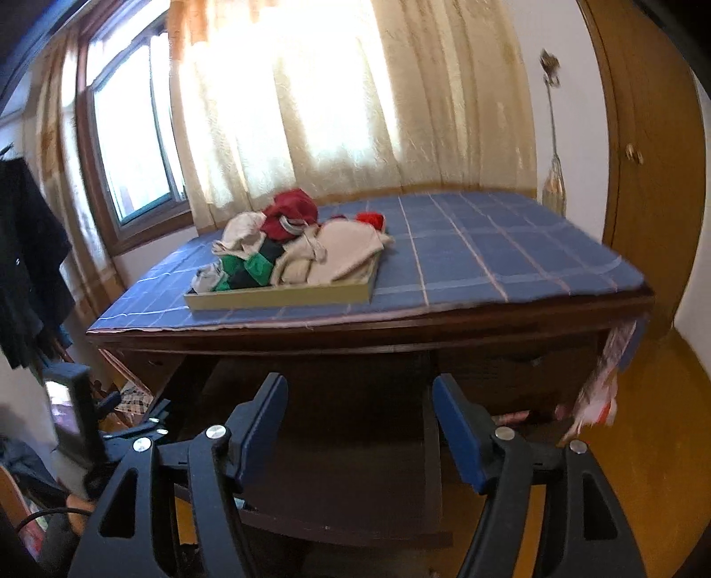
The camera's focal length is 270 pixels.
The point at (444, 333) nearer to the lens than the point at (502, 412)?
(A) No (B) Yes
(B) Yes
Distance from camera to the point at (124, 327) minus distance to the point at (501, 277): what is it?
(A) 7.3 centimeters (B) 3.9 centimeters
(A) 7.3 centimeters
Quick one: the point at (151, 263) nearer the lens than the point at (552, 416)?
(A) No (B) Yes
(A) No
Along the viewing direction, how far away is the point at (533, 405)?
(A) 29.2 centimeters (B) 42.9 centimeters
(B) 42.9 centimeters
Find the real distance, not the image one, between the point at (502, 412) and the point at (533, 405).
(A) 6.6 centimeters (B) 3.4 centimeters (C) 1.7 centimeters
(A) 6.6 centimeters
